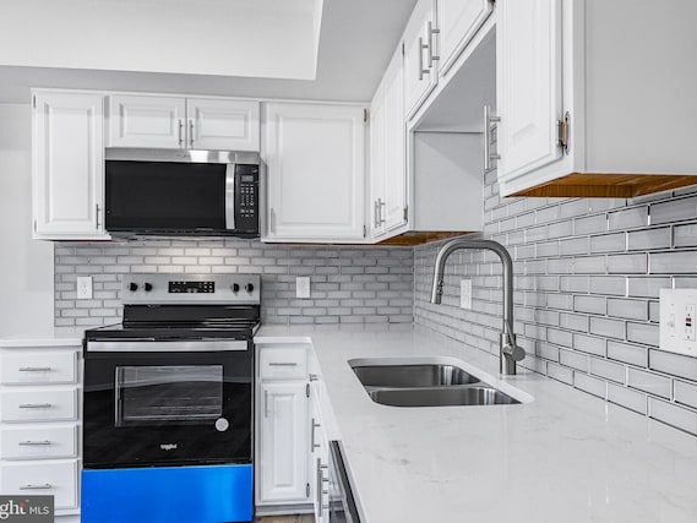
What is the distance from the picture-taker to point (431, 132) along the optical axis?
2.02m

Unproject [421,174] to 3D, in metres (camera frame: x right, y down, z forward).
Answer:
(0.27, -0.32, 2.01)

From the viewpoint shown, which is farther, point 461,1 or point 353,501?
point 461,1

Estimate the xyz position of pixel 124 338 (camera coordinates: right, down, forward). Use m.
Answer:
(-1.01, 0.35, 2.50)

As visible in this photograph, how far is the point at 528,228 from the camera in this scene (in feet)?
5.38

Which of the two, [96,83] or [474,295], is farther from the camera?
[96,83]

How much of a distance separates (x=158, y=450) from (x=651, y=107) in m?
2.37

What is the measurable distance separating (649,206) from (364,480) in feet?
2.49

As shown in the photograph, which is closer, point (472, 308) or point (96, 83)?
point (472, 308)

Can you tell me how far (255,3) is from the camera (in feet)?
8.59

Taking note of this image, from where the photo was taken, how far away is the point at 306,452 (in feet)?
8.46

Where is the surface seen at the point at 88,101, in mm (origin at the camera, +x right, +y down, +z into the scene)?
(-1298, -803, 2778)

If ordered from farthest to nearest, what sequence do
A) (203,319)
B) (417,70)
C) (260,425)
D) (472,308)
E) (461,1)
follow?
(203,319) > (260,425) > (472,308) > (417,70) > (461,1)

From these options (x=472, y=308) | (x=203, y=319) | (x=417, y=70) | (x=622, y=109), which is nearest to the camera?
(x=622, y=109)

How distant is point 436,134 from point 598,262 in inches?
36.9

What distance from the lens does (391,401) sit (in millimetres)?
1546

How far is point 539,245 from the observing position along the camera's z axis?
157cm

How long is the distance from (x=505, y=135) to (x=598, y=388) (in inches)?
24.7

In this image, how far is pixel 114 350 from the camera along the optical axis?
8.16 feet

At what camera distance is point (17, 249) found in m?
3.08

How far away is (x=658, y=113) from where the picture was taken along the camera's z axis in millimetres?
811

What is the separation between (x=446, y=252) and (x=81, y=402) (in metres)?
1.93

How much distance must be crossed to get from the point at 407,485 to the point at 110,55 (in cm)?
250
